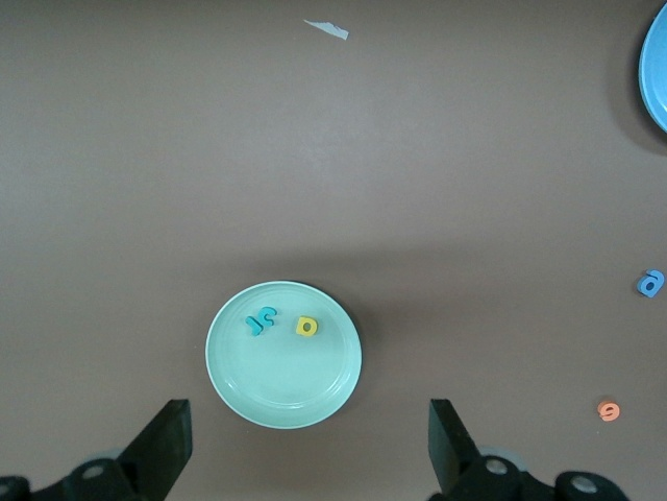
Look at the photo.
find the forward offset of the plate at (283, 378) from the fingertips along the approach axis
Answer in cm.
Around 36.1 cm to go.
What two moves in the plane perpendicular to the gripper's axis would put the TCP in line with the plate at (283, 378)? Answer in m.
It's 0.060 m to the left and 0.133 m down in the gripper's frame.
